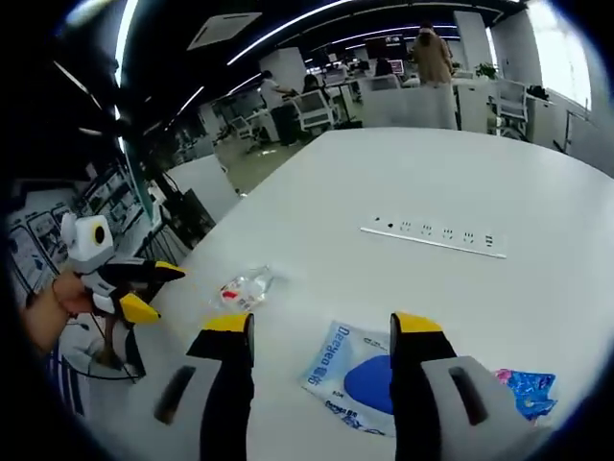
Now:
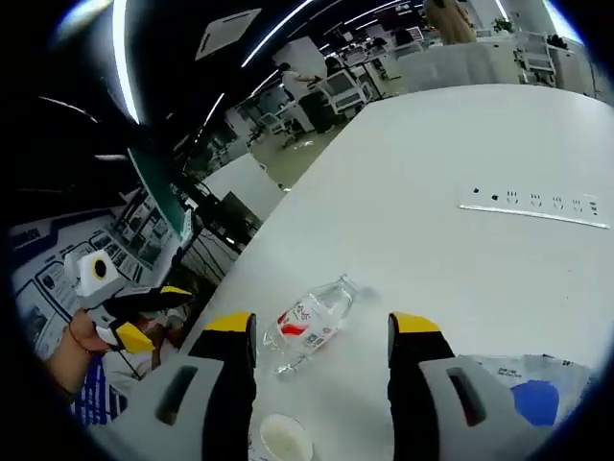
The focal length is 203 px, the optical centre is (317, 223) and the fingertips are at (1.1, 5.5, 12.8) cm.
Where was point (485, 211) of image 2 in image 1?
[379, 234]
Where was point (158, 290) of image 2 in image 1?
[152, 264]
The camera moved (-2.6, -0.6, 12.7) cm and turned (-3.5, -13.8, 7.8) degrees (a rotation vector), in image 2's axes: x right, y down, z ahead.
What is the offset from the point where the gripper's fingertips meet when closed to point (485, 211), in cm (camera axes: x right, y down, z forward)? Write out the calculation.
In image 1: (379, 234)
Lens distortion: too large to triangulate
Estimated depth ≈ 20.2 cm
Right of the camera ≈ 22.6 cm
Down from the camera ≈ -1.6 cm
From the fingertips = (right, down, depth) - fingertips = (22.6, -1.6, 20.2) - (1.1, 5.5, 12.8) = (21.5, -7.1, 7.4) cm
Between the fingers? no
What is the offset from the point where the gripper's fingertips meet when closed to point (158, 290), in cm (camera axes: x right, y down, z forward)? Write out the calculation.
In image 1: (152, 264)
Lens distortion: too large to triangulate
Estimated depth ≈ 19.5 cm
Right of the camera ≈ -21.0 cm
Down from the camera ≈ 8.8 cm
From the fingertips = (right, down, depth) - fingertips = (-21.0, 8.8, 19.5) - (1.1, 5.5, 12.8) = (-22.1, 3.3, 6.7) cm
Between the fingers? no
